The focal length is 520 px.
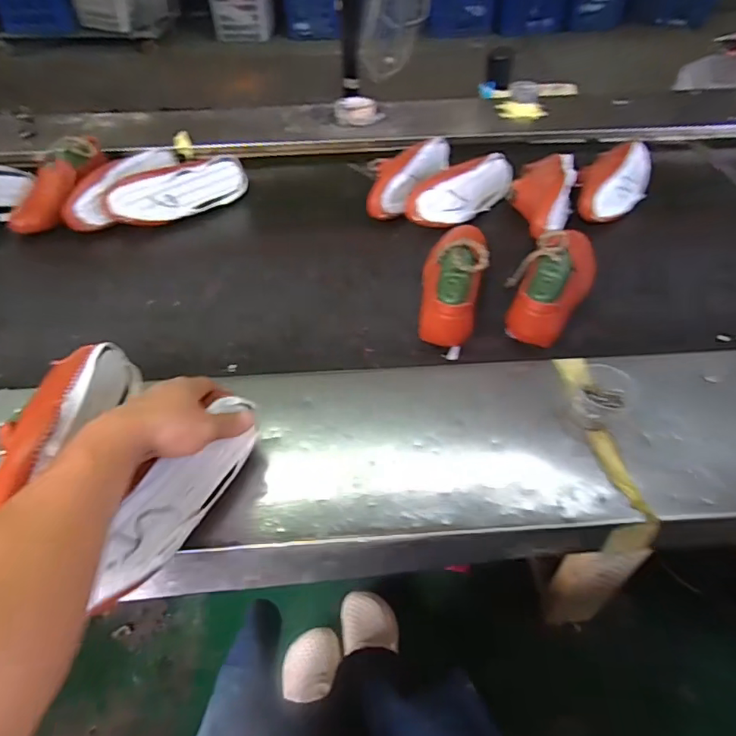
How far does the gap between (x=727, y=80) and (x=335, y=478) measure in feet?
5.86

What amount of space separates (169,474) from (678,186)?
108.9 cm

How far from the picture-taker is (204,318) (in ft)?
2.51

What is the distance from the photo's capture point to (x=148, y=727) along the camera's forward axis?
965 millimetres

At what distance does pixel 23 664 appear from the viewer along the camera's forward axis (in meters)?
0.27

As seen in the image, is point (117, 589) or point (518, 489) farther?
point (518, 489)

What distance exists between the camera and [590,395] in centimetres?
55.7

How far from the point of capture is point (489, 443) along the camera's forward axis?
0.56 meters

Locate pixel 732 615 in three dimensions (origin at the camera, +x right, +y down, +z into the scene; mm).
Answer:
(757, 514, 1057)

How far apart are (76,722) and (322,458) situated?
0.86m

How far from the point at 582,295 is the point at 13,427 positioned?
708 millimetres

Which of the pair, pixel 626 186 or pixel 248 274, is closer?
pixel 248 274

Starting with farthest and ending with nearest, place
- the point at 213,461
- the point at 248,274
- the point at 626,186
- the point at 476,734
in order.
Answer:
the point at 626,186 → the point at 248,274 → the point at 476,734 → the point at 213,461

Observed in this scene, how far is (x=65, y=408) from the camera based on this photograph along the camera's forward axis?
1.599ft

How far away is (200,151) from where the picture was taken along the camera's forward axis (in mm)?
1117

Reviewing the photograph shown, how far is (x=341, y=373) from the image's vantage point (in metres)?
0.63

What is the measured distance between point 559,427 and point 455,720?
336mm

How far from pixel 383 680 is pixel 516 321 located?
0.50 m

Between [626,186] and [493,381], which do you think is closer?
[493,381]

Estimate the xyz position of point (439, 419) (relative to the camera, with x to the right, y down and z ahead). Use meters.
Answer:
(0.081, 0.059, 0.583)

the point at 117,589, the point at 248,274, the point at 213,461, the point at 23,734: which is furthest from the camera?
the point at 248,274

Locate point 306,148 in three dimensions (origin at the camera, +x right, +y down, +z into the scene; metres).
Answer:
(-0.133, -0.474, 1.144)

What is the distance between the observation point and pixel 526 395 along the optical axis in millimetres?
595
